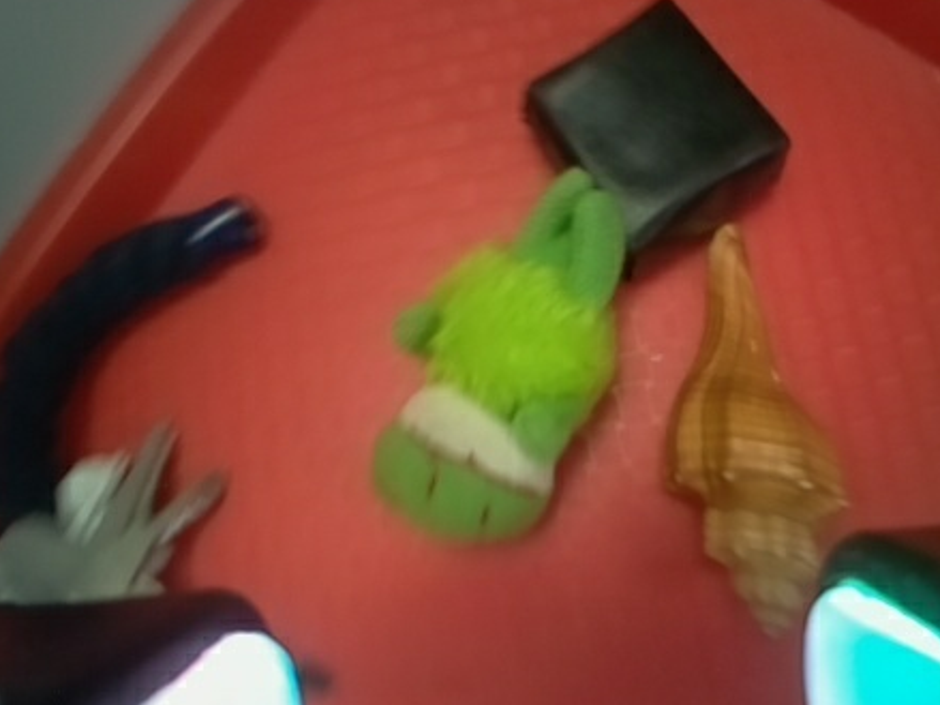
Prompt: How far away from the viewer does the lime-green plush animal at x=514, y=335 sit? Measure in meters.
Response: 0.135

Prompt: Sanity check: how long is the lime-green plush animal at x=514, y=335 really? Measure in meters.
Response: 0.076

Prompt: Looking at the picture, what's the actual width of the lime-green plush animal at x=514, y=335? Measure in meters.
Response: 0.041

